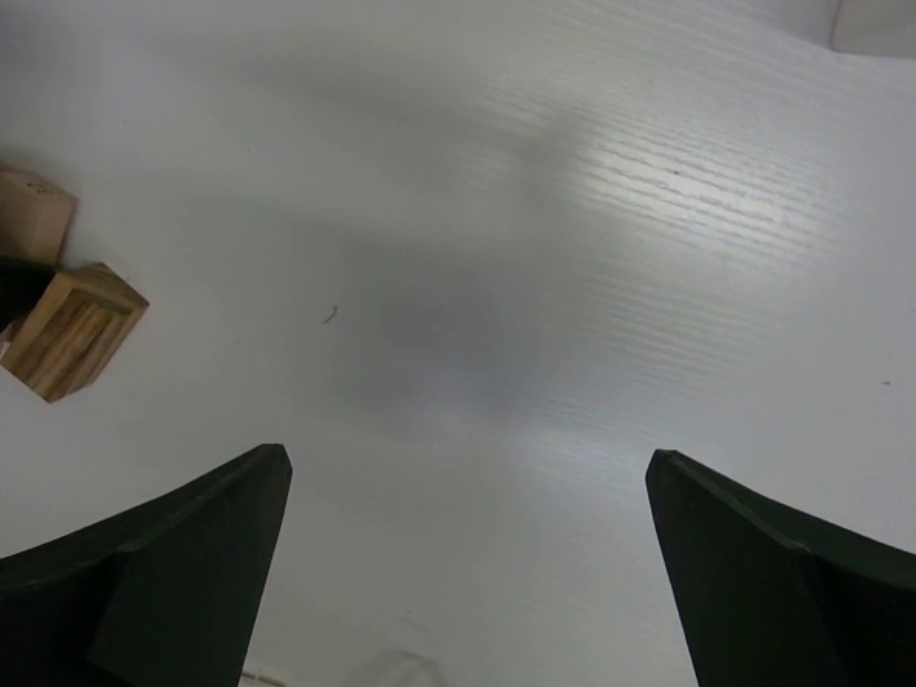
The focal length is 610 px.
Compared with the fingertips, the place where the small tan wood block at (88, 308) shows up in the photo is higher.
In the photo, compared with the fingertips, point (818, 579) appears lower.
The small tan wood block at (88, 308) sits 21cm from the gripper's fingertips.
